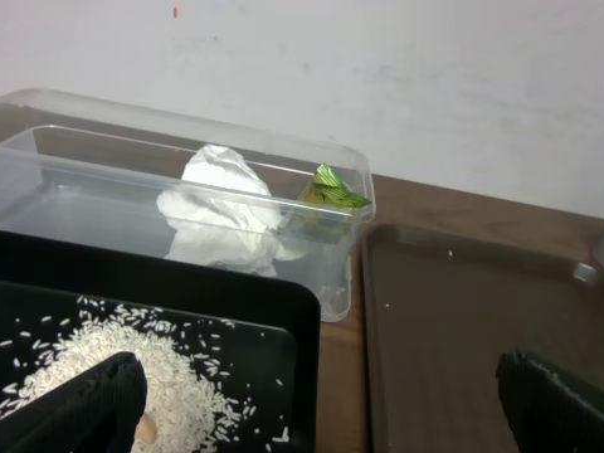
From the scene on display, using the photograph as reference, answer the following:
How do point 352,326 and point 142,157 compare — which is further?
point 142,157

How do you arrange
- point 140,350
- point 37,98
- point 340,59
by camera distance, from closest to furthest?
point 140,350
point 37,98
point 340,59

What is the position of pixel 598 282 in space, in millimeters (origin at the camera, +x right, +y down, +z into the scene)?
(344, 65, 455)

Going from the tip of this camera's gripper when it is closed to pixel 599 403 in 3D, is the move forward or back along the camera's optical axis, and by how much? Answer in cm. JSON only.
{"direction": "back", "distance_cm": 3.2}

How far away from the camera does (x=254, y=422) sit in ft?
0.84

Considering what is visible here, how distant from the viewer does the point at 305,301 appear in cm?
31.0

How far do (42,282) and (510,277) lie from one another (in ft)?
1.47

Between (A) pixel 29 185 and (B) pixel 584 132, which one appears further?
(B) pixel 584 132

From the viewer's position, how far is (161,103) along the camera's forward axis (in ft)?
1.95

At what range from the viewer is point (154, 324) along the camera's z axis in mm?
308

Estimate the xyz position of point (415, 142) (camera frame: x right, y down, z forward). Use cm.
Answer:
(16.9, -12.4, 59.7)

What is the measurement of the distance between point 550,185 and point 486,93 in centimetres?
18.8

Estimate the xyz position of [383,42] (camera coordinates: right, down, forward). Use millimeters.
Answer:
(107, -242, 532)

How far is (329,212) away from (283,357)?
11.4 cm

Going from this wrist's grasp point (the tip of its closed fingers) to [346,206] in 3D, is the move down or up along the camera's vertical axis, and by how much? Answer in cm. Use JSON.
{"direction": "up", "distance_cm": 4.8}

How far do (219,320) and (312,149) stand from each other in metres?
0.18

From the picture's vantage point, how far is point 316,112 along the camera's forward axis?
585 millimetres

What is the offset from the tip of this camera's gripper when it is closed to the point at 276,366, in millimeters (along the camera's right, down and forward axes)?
(-21, 67, 200)

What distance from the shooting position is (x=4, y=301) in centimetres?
30.4

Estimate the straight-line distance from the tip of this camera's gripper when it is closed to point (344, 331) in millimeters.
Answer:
247

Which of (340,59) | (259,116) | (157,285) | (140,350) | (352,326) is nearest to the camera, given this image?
(140,350)

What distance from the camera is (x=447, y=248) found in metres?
0.47

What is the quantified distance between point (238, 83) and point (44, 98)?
0.828 ft

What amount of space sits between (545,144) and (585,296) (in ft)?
0.83

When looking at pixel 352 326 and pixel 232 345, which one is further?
pixel 352 326

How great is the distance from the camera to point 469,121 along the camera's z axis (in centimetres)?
57.5

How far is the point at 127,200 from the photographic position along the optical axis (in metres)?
0.29
